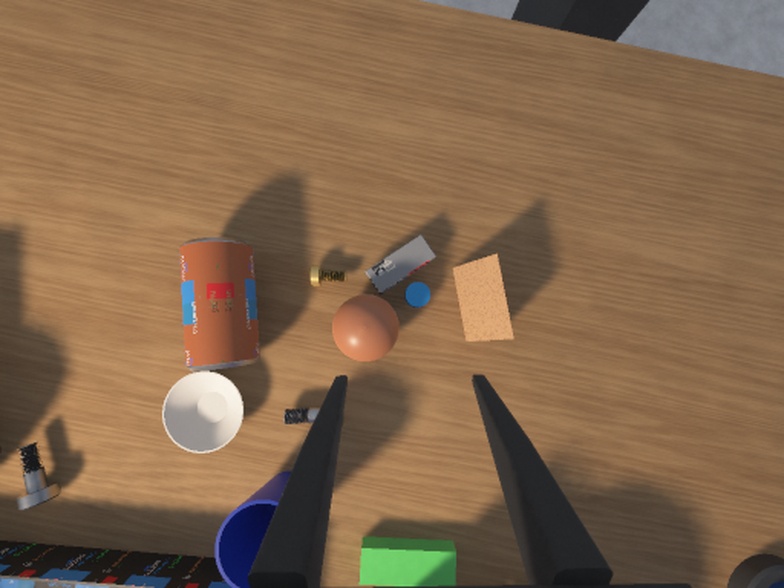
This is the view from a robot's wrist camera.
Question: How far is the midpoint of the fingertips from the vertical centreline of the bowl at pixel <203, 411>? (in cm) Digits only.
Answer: 20

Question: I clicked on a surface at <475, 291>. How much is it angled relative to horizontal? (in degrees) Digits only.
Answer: 60

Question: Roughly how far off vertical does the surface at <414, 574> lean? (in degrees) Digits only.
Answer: 90

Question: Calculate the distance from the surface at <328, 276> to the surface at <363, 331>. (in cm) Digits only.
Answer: 9

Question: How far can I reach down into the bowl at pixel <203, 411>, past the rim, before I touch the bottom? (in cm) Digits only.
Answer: 2

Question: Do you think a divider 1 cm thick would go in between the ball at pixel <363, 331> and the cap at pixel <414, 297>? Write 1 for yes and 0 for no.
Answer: 1

